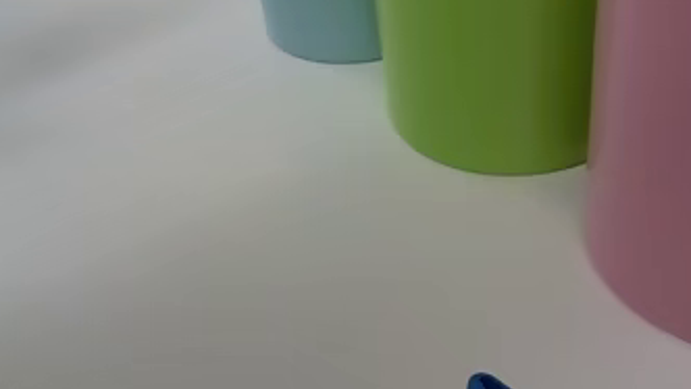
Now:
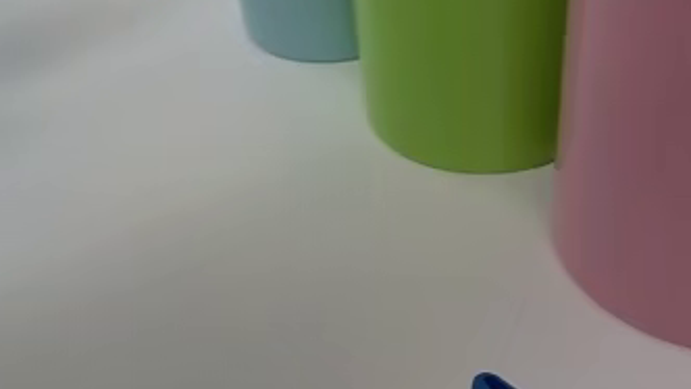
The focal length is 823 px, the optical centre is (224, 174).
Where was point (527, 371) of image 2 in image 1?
[559, 382]
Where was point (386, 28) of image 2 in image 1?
[408, 24]
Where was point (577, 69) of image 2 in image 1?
[609, 63]
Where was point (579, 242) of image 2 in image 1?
[614, 246]
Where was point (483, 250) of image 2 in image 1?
[512, 255]
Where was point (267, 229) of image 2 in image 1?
[287, 235]
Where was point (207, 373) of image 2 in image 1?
[222, 383]
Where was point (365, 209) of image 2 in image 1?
[388, 213]
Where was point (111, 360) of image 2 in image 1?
[124, 370]
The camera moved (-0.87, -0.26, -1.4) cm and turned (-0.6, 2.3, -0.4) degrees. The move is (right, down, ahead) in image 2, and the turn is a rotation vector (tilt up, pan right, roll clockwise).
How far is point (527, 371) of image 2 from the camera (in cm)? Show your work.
Same point in image 1: (559, 382)
Lens distortion: small
Corrected for the turn = (559, 382) rotated by (0.6, -2.3, 0.4) degrees = (519, 372)
Shift in x = 519 - 527 = -8 px, too small to triangulate
Depth by eye ≈ 37.3 cm
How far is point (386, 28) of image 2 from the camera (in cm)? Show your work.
Same point in image 1: (408, 24)
Lens distortion: small
Corrected for the turn = (408, 24) rotated by (0.6, -2.3, 0.4) degrees = (375, 18)
Shift in x = 375 - 386 = -11 px
Pixels from centre = 375 - 224 = 151 px
Depth = (focal length × move right - pixels from centre × move ahead) / shift = (823 × (-0.87) - 151 × (-1.4)) / (-11) = (-716.01 - (-211.4)) / (-11) = -504.61 / (-11) = 45.9 cm
